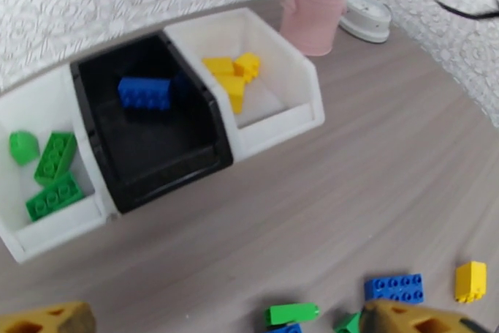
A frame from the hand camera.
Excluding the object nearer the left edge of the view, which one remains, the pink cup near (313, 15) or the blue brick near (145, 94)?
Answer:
the pink cup
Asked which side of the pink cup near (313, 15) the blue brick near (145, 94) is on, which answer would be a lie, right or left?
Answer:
right
